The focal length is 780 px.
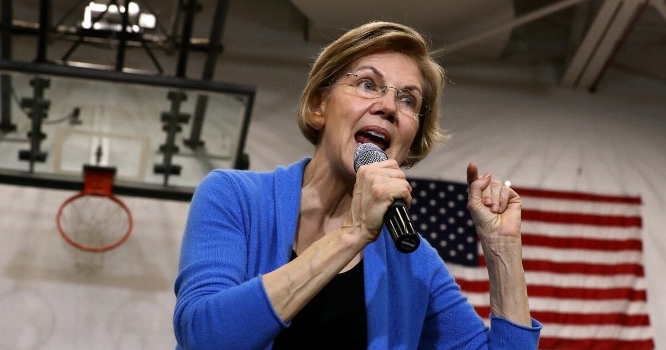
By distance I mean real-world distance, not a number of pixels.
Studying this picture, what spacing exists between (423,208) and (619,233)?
75.1 inches

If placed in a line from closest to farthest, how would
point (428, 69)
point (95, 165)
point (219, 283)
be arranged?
point (219, 283)
point (428, 69)
point (95, 165)

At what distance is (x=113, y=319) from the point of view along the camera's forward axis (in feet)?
21.2

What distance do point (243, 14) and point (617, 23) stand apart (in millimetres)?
3565

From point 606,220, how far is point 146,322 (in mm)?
4304

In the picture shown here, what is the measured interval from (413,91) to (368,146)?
0.88ft

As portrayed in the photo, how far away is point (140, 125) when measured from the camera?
230 inches

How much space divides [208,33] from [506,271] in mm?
6329

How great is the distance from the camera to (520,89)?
7977mm

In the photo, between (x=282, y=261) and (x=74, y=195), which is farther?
(x=74, y=195)

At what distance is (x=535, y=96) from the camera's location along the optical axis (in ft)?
26.1

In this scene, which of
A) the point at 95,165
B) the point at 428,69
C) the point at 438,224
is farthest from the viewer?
the point at 438,224

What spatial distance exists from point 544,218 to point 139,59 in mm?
4055

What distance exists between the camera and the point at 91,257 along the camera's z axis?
21.5 feet

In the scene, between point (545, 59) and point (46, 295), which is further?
point (545, 59)

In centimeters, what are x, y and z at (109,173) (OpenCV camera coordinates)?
(-174, -1, 608)

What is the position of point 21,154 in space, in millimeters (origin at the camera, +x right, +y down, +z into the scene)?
(-2354, -157, 5922)

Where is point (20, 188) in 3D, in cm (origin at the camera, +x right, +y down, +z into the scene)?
(-270, 12, 676)

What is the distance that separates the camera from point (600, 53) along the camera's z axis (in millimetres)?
7586

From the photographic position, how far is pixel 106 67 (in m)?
7.04

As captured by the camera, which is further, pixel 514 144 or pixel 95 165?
pixel 514 144

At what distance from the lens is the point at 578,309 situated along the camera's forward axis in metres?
7.14

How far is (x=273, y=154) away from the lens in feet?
23.5
